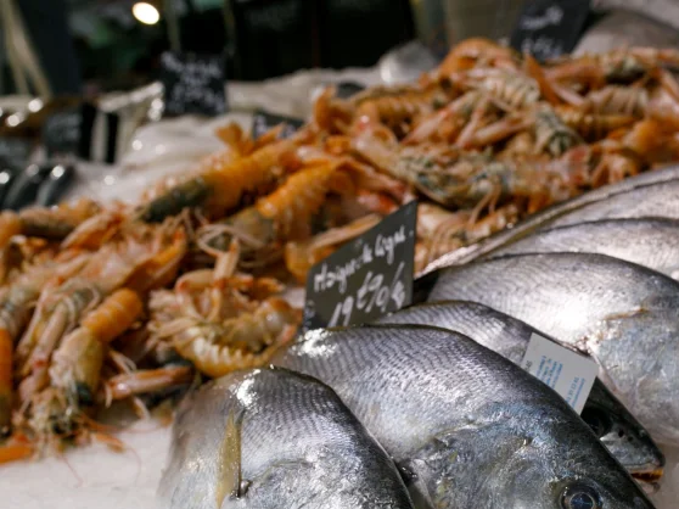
longest dimension the paper price card at (x=364, y=275)
105 mm.
Which sits in front relative to the camera, the small white label tag at (x=560, y=370) or the paper price card at (x=364, y=275)?
The small white label tag.
